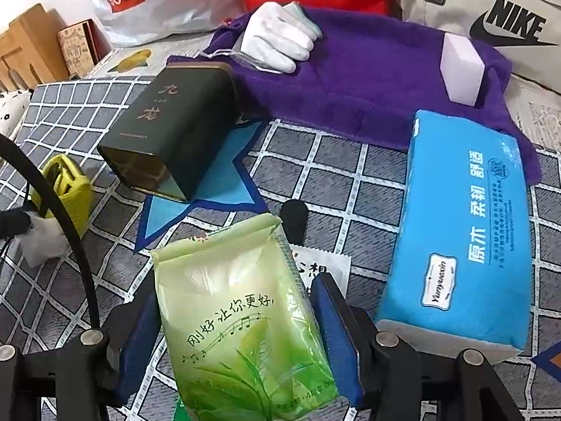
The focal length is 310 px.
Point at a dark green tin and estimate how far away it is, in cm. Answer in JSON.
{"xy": [178, 140], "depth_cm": 22.7}
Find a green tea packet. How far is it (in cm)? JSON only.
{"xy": [242, 325], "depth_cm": 9.5}
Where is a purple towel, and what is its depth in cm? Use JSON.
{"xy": [373, 78], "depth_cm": 29.8}
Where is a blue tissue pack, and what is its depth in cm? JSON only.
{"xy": [463, 230], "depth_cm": 13.1}
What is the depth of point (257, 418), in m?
0.084
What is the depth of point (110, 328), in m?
0.080
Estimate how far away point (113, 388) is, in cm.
6.2
